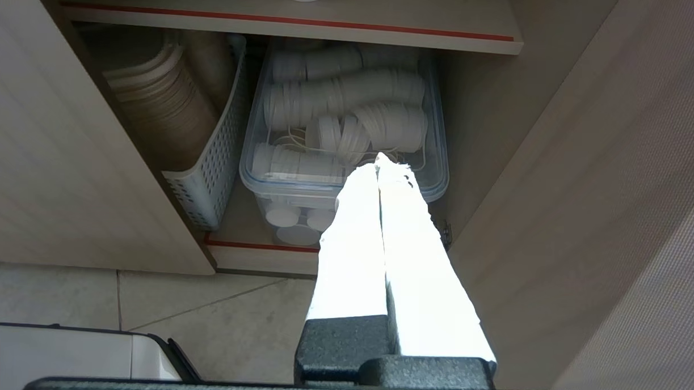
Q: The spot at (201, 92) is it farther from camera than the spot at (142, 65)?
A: yes
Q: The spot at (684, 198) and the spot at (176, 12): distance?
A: 0.461 m
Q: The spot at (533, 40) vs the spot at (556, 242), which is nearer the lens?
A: the spot at (556, 242)
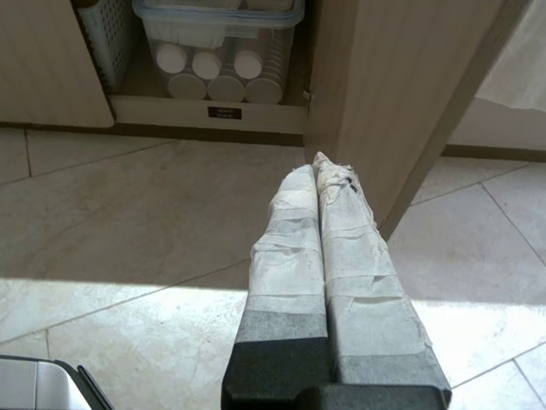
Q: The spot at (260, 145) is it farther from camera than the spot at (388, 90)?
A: yes
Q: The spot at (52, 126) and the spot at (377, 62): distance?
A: 0.833 m
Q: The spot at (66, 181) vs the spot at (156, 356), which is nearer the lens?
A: the spot at (156, 356)
